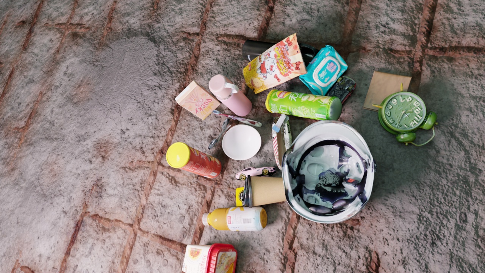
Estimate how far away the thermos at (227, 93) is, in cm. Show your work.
Opposite edges: (210, 78), (250, 111)
True size across the view ≈ 15.5 cm
Size in pixels = √((250 - 210)² + (111 - 78)²) = 52 px
Focal length ≈ 350 px
Depth = focal length · true size / size in pixels = 350 · 15.5 / 52 = 104.3 cm
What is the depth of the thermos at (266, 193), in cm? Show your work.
Opposite edges: (243, 192), (285, 192)
True size across the view ≈ 11.6 cm
Size in pixels = 285 - 243 = 42 px
Depth = focal length · true size / size in pixels = 350 · 11.6 / 42 = 96.7 cm
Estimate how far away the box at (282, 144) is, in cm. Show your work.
Opposite edges: (275, 117), (281, 169)
True size across the view ≈ 15.3 cm
Size in pixels = √((281 - 275)² + (169 - 117)²) = 52 px
Depth = focal length · true size / size in pixels = 350 · 15.3 / 52 = 103.0 cm
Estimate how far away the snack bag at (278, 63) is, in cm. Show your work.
Opposite edges: (244, 77), (301, 53)
True size across the view ≈ 18.6 cm
Size in pixels = √((301 - 244)² + (77 - 53)²) = 62 px
Depth = focal length · true size / size in pixels = 350 · 18.6 / 62 = 105.0 cm
